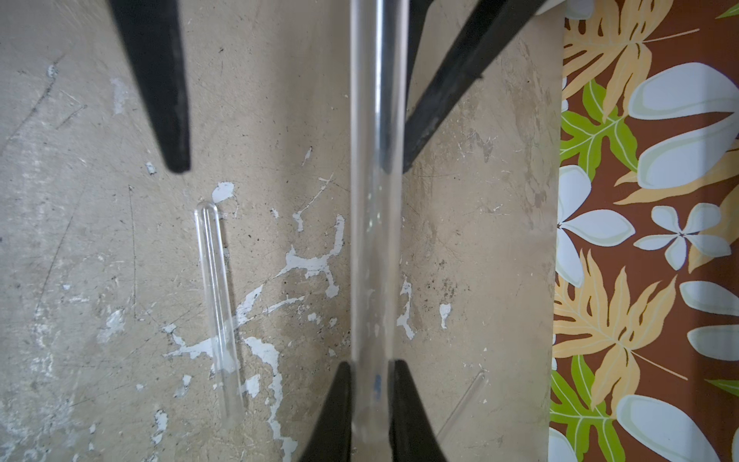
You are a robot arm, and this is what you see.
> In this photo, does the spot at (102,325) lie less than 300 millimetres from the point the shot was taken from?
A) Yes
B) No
A
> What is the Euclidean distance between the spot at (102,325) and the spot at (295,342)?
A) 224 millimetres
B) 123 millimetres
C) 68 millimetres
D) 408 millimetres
B
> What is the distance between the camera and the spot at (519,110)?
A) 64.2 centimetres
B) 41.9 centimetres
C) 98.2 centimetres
B
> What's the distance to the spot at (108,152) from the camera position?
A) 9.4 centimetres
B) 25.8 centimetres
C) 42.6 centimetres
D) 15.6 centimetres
D
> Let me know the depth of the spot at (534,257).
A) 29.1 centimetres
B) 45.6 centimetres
B
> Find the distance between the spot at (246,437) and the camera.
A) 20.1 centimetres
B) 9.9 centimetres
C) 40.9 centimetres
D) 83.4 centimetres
A
